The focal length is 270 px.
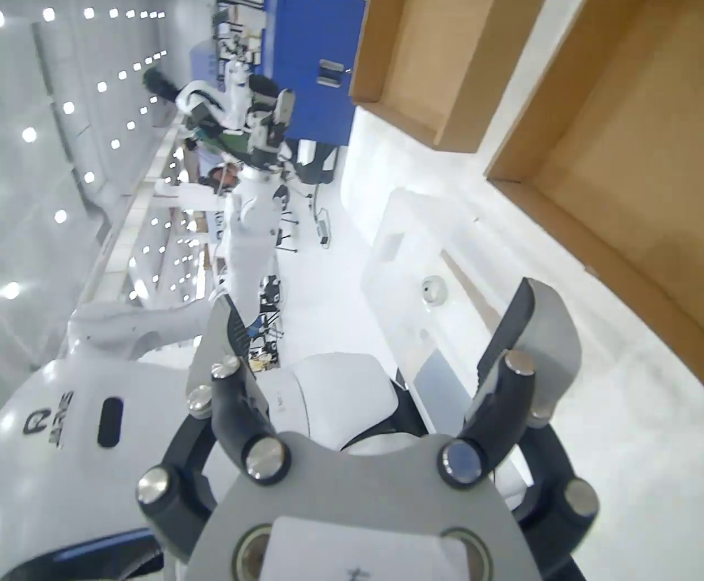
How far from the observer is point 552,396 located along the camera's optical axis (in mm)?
75

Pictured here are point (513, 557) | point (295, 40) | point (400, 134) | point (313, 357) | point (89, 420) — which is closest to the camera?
point (513, 557)

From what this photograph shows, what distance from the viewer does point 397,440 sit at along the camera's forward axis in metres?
0.507

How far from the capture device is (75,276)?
3951mm

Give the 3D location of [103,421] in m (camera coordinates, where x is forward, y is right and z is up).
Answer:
(0.322, -0.312, -0.165)

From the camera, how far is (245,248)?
57.7cm

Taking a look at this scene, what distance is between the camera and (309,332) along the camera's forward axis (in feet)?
10.298

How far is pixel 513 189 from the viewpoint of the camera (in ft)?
0.849

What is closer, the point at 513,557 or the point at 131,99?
the point at 513,557

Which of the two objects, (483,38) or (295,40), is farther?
(295,40)

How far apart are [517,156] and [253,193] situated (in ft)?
1.475

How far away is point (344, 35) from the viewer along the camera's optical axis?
1.050 m

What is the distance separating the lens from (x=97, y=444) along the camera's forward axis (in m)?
0.301

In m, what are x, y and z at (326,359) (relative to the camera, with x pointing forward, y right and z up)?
(0.556, -0.045, -0.143)

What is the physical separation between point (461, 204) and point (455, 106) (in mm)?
128

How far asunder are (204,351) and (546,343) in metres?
0.112

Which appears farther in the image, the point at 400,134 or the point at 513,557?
the point at 400,134

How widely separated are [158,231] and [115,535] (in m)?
5.690

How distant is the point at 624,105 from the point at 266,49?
149.7 centimetres

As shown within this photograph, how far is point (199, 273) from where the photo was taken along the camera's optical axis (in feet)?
16.094

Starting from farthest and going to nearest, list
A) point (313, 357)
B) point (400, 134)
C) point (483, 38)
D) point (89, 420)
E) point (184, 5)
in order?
point (184, 5), point (313, 357), point (400, 134), point (89, 420), point (483, 38)

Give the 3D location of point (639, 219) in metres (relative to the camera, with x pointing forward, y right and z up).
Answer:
(0.197, 0.238, 0.058)

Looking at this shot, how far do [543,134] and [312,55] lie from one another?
3.977 ft
